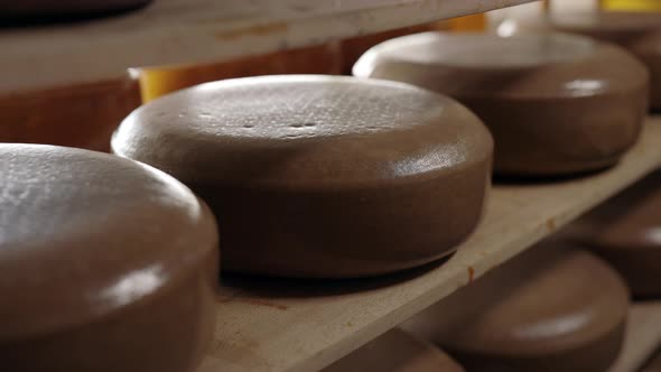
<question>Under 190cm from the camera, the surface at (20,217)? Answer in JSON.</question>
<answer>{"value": true}</answer>
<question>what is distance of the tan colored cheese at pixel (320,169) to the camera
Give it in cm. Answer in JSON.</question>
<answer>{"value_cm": 123.0}</answer>
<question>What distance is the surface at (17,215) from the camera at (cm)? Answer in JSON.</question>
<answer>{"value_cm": 103.2}</answer>
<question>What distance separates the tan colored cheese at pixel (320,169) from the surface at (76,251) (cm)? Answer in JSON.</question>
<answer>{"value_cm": 29.8}</answer>
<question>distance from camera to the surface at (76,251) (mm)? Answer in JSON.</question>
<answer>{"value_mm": 999}</answer>
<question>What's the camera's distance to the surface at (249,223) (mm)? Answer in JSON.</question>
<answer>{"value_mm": 1237}</answer>
